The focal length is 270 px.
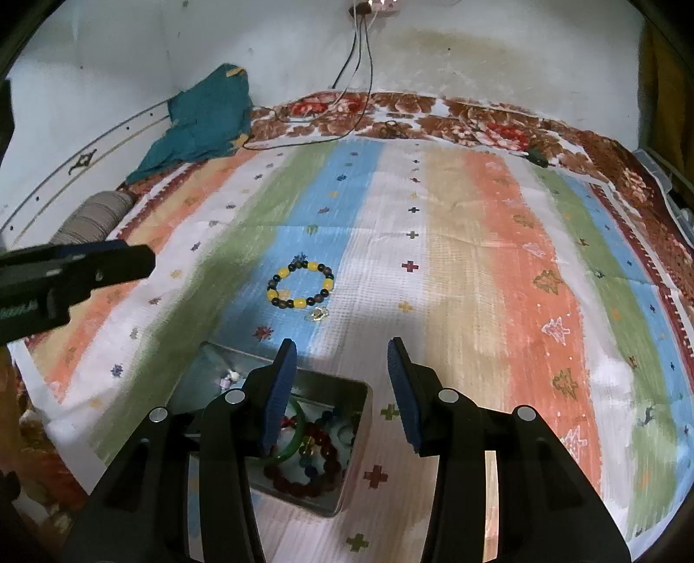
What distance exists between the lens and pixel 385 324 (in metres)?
0.26

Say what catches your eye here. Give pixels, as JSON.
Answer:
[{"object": "green bangle", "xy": [298, 433]}, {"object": "metal tin", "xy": [358, 446]}, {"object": "dark red bead bracelet", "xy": [299, 485]}, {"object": "multi-coloured bead bracelet", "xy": [310, 451]}, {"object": "small clear trinket", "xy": [318, 314]}, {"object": "yellow-and-black bead bracelet", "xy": [302, 286]}]

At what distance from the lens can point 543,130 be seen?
0.59 m

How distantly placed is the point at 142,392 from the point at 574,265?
0.59m

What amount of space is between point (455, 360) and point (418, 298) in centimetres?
8.1

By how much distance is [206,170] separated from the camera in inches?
24.21

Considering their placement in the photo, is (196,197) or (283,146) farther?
(283,146)

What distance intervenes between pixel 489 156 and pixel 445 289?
1.539 feet

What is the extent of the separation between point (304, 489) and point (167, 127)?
1.36 meters

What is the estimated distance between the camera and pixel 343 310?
27.9 cm

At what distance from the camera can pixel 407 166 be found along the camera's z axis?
503 millimetres

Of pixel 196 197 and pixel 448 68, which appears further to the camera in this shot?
pixel 448 68

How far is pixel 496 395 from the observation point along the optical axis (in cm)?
19.8

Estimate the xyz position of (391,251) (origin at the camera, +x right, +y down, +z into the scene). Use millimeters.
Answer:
(56, -39, 329)

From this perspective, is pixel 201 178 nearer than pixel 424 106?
Yes

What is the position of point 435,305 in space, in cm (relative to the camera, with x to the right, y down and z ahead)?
(9.4, 2.4, 27.1)

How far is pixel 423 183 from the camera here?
44.7cm

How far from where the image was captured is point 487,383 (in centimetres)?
20.7
